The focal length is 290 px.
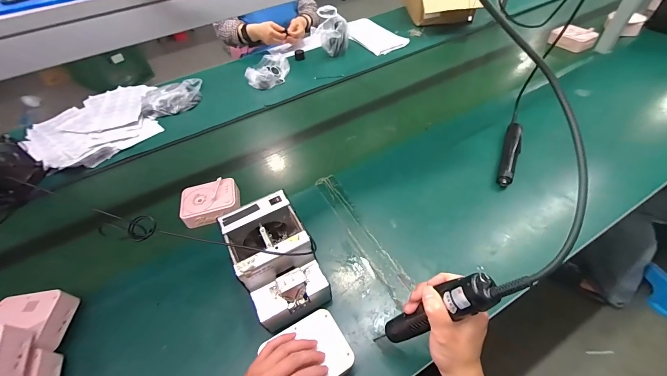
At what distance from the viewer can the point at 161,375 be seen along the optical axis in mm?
557

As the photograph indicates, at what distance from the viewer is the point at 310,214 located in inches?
26.78

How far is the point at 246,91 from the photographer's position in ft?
3.47

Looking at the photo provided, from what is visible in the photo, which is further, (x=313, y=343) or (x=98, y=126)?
(x=98, y=126)

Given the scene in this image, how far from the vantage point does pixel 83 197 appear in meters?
0.81

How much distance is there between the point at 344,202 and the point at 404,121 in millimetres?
342

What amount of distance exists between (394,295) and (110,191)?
0.84m

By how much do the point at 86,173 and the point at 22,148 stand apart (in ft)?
0.54

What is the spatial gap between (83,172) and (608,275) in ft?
5.83

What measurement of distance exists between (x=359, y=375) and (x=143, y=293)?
0.43 metres

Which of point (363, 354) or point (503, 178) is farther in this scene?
point (503, 178)

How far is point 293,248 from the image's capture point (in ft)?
1.52

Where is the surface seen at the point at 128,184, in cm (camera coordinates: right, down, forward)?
(-59.3, -0.9, 83.8)

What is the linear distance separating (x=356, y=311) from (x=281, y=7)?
128.6 cm

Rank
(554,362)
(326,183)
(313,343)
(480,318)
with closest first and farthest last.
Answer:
(480,318) → (313,343) → (326,183) → (554,362)

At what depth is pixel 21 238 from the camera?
2.420 feet

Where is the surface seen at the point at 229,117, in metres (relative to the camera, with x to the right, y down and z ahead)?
(-0.367, -0.249, 1.027)

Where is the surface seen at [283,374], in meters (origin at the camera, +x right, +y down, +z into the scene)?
(-0.067, 0.251, 0.391)

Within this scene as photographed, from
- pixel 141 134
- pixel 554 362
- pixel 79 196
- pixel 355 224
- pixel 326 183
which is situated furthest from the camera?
pixel 554 362

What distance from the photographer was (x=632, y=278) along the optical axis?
106.2 cm

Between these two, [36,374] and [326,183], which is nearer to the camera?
[36,374]

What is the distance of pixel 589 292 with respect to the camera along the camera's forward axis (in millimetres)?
1139

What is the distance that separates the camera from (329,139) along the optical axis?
867 mm
